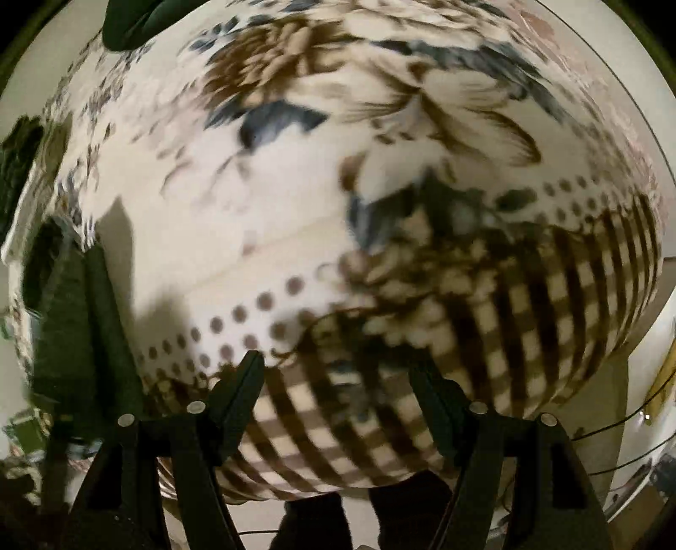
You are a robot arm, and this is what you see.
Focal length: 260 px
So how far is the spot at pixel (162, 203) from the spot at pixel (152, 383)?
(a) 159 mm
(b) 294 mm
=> (a) 159 mm
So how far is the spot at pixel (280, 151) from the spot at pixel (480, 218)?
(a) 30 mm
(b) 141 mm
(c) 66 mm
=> (b) 141 mm
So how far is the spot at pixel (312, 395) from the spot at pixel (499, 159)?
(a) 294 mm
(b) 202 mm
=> (b) 202 mm
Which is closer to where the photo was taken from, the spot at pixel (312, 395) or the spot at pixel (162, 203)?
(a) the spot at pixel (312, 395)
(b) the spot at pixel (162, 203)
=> (a) the spot at pixel (312, 395)
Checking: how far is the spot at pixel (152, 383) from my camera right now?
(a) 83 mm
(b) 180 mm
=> (b) 180 mm
